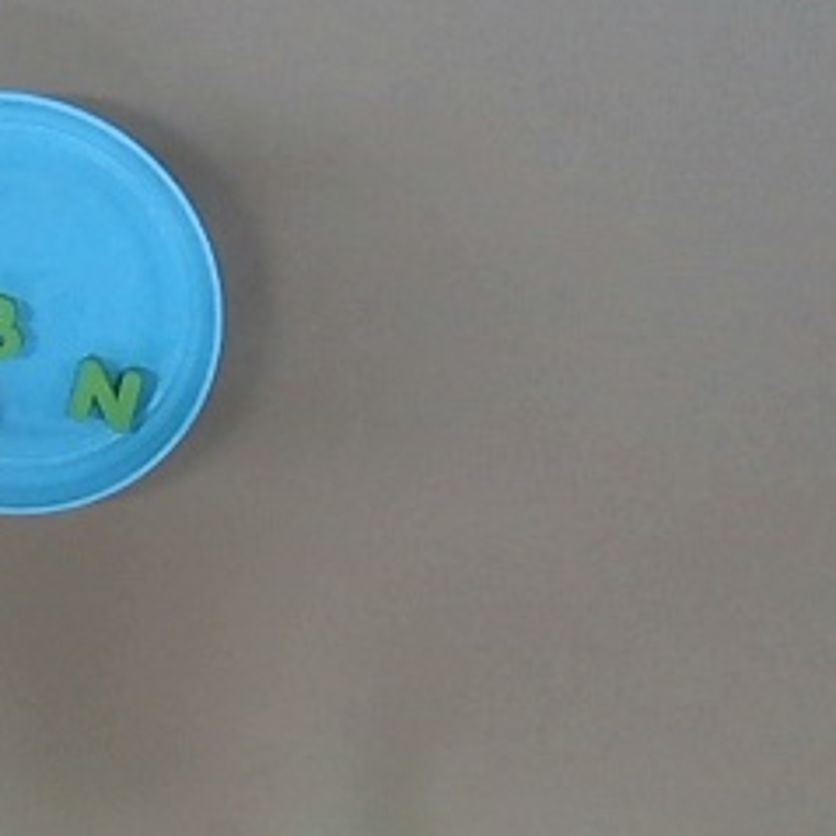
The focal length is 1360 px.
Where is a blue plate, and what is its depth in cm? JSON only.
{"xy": [5, 274], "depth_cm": 62.8}
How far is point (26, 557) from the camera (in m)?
0.68
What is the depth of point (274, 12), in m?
0.58
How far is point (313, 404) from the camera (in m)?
0.64
